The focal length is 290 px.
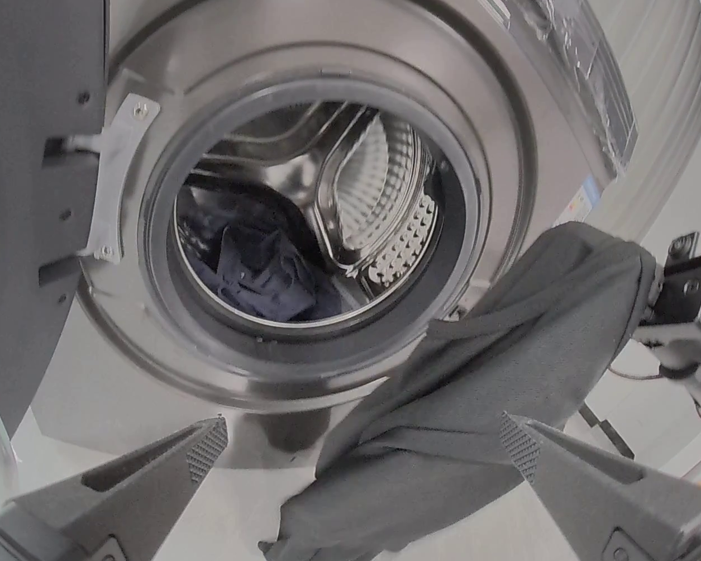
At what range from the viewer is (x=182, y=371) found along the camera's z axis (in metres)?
0.288

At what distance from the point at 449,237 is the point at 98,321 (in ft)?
1.212

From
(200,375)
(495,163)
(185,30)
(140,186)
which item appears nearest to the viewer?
(185,30)

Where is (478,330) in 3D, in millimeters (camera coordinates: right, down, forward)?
(76, 30, 162)

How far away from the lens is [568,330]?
0.438 ft

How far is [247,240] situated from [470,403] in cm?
46.5

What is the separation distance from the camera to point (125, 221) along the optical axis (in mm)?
184

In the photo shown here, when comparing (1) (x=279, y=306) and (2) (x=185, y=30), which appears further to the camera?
(1) (x=279, y=306)

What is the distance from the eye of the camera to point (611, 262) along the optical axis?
0.126 metres

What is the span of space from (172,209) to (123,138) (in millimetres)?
62

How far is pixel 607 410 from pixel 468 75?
2.571 metres

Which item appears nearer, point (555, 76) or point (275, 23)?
point (275, 23)

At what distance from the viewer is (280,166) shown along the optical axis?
1.503ft

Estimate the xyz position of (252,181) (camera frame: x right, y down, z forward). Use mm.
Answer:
(-167, -168, 465)

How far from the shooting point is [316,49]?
0.158 meters

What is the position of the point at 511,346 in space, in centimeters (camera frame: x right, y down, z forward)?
(9.1, 3.8, 15.0)

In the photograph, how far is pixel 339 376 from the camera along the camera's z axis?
373mm

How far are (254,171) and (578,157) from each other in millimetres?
465

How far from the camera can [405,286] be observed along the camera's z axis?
38.4 centimetres

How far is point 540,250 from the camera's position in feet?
0.537

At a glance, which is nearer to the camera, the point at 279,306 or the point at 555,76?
the point at 555,76

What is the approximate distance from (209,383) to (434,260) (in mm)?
304

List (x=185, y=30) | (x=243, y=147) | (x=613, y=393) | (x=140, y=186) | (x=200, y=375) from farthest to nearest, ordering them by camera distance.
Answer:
(x=613, y=393)
(x=243, y=147)
(x=200, y=375)
(x=140, y=186)
(x=185, y=30)
